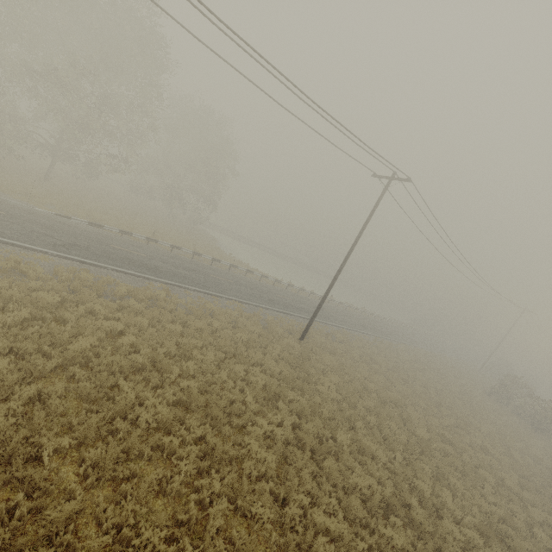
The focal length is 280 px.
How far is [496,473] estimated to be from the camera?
13281 mm

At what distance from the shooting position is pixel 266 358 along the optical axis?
14.2m

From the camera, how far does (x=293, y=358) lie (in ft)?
48.9

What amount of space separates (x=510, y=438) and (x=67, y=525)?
2686 centimetres

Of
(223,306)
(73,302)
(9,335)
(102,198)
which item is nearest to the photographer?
(9,335)

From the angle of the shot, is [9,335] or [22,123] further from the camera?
[22,123]

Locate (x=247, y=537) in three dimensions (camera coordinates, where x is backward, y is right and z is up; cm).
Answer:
(-586, -60, -556)

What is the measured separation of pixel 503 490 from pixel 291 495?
1173cm

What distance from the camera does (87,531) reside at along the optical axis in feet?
16.0

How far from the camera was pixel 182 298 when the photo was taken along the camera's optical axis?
53.6 feet

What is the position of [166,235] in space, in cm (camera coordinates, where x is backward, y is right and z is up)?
(-3042, -1203, 452)

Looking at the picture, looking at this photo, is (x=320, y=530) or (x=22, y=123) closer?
(x=320, y=530)

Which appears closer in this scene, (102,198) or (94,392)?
(94,392)

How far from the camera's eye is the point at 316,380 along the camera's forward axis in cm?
1423

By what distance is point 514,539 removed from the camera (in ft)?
31.8

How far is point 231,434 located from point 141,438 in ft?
9.16

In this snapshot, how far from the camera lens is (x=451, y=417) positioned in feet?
59.2

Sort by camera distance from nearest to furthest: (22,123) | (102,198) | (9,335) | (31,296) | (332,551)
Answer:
1. (332,551)
2. (9,335)
3. (31,296)
4. (22,123)
5. (102,198)

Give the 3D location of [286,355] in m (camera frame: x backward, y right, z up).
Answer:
(-15.00, 0.59, -4.34)
